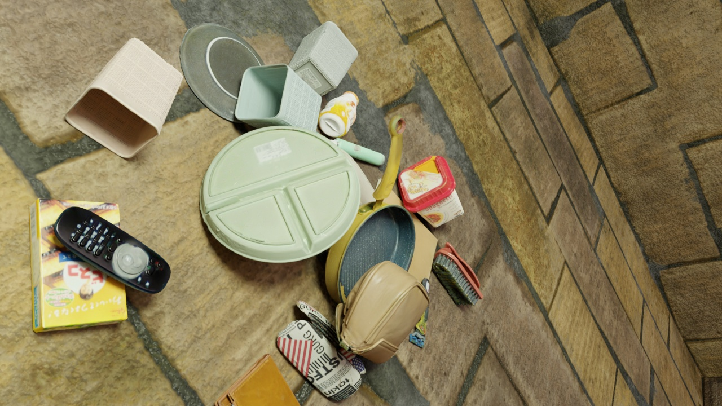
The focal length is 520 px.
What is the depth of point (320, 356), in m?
0.763
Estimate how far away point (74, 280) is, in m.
0.556
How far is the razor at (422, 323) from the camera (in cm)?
103.4
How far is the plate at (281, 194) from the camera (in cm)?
73.8
